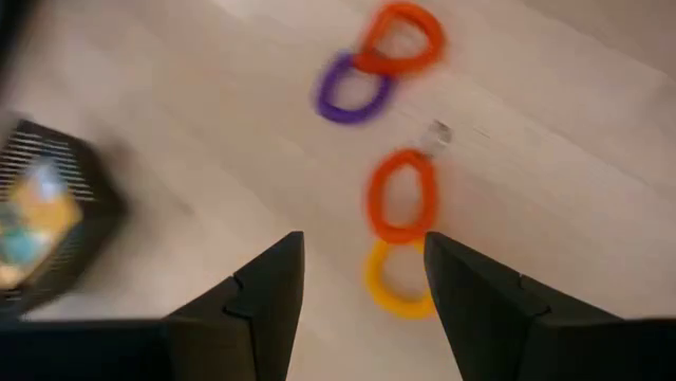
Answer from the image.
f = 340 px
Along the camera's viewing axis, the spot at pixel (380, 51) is 21.4 cm out.
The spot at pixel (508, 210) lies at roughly 19.2 cm from the camera.
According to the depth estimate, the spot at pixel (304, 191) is 23.8 cm from the camera.
